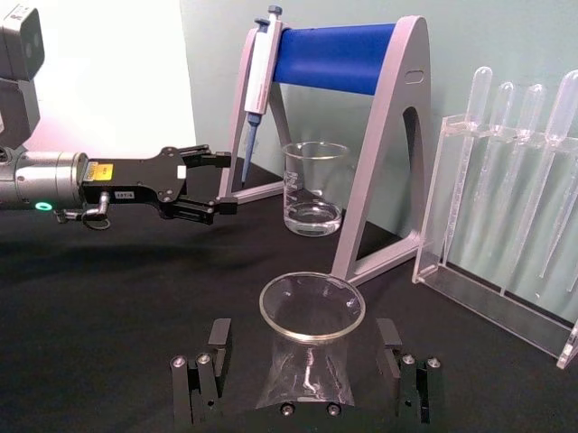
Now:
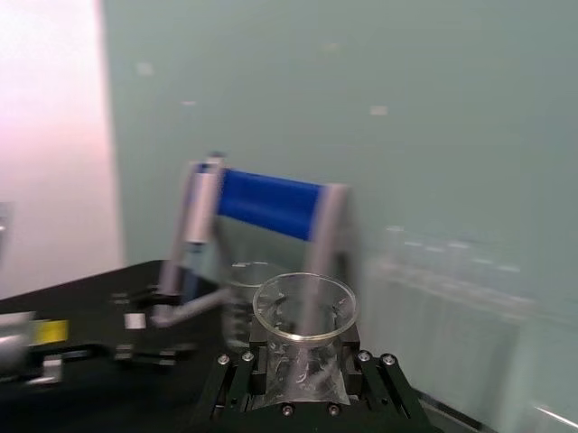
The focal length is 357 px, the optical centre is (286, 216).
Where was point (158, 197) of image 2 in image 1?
[226, 90]
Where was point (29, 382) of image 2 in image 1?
[83, 215]
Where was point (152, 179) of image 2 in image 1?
[220, 72]
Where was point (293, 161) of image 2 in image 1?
[363, 19]
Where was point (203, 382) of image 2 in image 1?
[254, 251]
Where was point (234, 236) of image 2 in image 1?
[298, 122]
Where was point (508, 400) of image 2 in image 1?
out of view
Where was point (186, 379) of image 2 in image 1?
[238, 247]
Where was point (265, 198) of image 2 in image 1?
[324, 53]
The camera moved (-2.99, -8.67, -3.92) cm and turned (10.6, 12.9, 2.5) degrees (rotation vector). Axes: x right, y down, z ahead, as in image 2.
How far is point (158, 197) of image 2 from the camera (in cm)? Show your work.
Same point in image 1: (226, 90)
Lens distortion: small
Corrected for the turn = (226, 90) rotated by (-10.6, -12.9, -2.5) degrees = (139, 159)
Shift in y = 159 - 197 = -38 px
Pixels from centre = 159 - 216 = -57 px
Depth = (focal length * move down - pixels from centre * move ahead) / shift = (357 * (-8.67) - (-57) * (-3.92)) / (-38) = (-3095.19 - 223.44) / (-38) = -3318.63 / (-38) = 87.3 cm
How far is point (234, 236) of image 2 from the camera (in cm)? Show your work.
Same point in image 1: (298, 122)
Lens distortion: small
Corrected for the turn = (298, 122) rotated by (-10.6, -12.9, -2.5) degrees = (215, 191)
Shift in y = 191 - 236 = -45 px
Pixels from centre = 191 - 216 = -25 px
Depth = (focal length * move down - pixels from centre * move ahead) / shift = (357 * (-8.67) - (-25) * (-3.92)) / (-45) = (-3095.19 - 98) / (-45) = -3193.19 / (-45) = 71.0 cm
